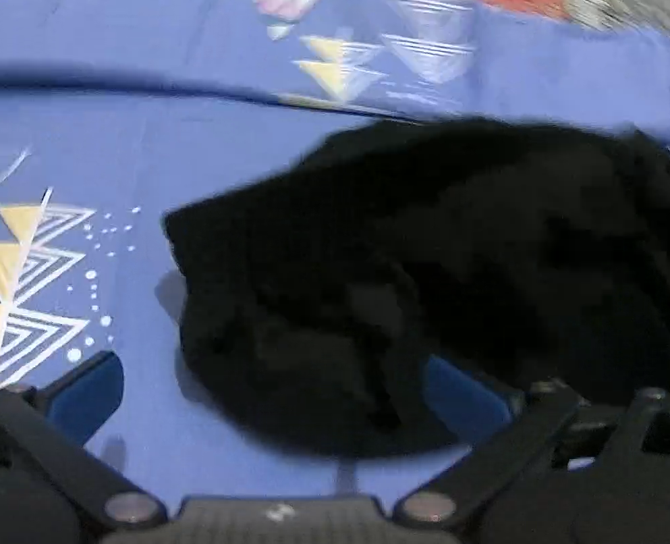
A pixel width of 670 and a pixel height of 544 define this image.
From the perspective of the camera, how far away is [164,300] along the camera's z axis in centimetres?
24.7

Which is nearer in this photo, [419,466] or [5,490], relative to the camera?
[5,490]

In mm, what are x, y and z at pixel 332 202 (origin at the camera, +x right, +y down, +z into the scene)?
(-1, -28, 203)

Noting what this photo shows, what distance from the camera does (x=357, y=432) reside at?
0.682 feet

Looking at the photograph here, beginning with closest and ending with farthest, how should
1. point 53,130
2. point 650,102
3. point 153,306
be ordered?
point 153,306 → point 53,130 → point 650,102

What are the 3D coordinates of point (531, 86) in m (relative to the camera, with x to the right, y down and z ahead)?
(0.181, -0.162, 0.409)

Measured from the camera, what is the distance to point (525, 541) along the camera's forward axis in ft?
0.177

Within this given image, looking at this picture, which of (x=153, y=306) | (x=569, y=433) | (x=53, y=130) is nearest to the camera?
(x=569, y=433)

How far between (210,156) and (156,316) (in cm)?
13.3

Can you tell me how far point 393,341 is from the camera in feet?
0.659

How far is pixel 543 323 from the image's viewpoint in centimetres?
20.5

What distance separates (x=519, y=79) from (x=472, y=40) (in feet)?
0.187

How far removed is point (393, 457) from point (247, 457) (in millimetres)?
63

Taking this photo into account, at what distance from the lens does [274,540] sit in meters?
0.055

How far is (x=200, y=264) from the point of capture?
0.198 metres

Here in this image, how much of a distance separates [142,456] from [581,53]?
502 millimetres

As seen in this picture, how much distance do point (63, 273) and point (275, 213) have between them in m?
0.134

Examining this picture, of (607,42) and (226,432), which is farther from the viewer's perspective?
(607,42)

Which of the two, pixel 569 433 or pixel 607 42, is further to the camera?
pixel 607 42

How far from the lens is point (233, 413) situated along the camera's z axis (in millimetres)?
213

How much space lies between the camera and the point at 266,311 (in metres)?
0.200

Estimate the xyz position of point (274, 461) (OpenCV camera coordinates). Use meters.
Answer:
(-0.024, 0.081, 0.203)
